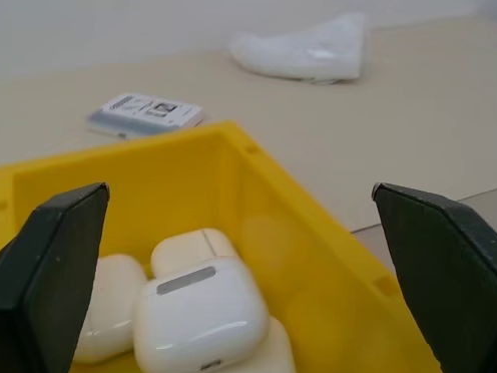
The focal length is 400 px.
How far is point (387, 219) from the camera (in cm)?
9.7
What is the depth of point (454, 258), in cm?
7.1
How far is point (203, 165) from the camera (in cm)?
20.5
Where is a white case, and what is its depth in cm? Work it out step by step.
Pixel: (200, 321)
Endpoints: (134, 343), (260, 297)
Span in pixels = √((260 - 134)² + (343 - 297)²) = 134 px
Actual span ≈ 5.0 cm
Distance from the camera = focal length · actual span / span in pixels = 400 · 5.0 / 134 = 14.9 cm
